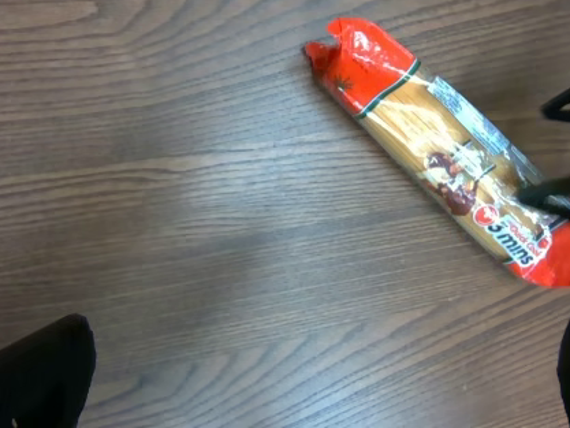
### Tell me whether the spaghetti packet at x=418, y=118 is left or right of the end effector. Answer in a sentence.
The spaghetti packet lies to the gripper's right.

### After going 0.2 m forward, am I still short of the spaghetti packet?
Yes.

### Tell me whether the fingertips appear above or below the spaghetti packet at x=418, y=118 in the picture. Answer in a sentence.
The fingertips appear below the spaghetti packet at x=418, y=118 in the picture.

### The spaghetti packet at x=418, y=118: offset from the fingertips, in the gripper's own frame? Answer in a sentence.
It's 0.078 m right, 0.035 m down and 0.265 m forward.

